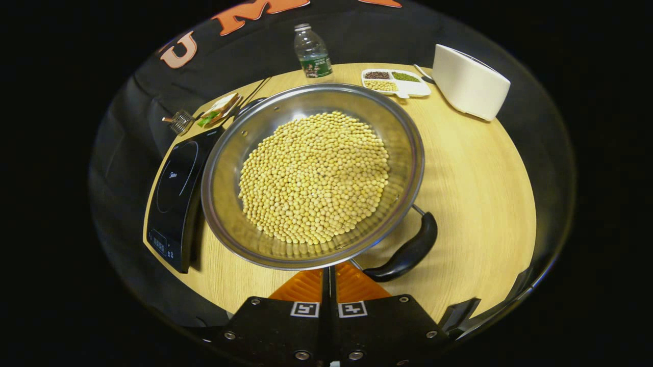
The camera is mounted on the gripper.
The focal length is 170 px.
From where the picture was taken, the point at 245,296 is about 0.194 m away.
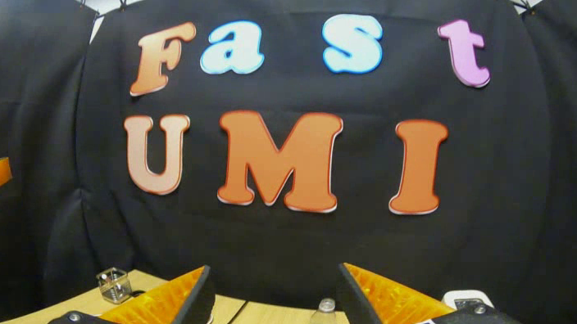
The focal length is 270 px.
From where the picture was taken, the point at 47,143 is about 0.669 m away.
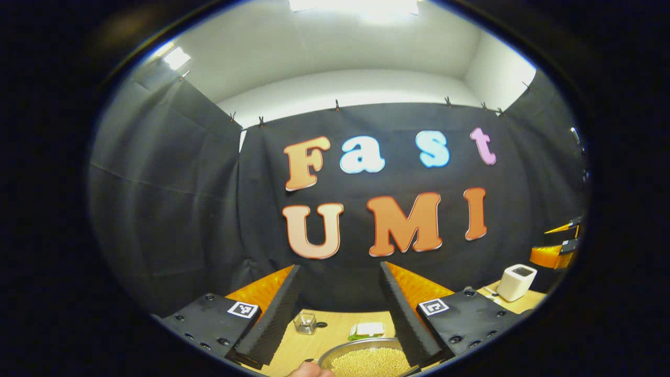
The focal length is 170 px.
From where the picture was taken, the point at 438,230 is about 0.506 m away.
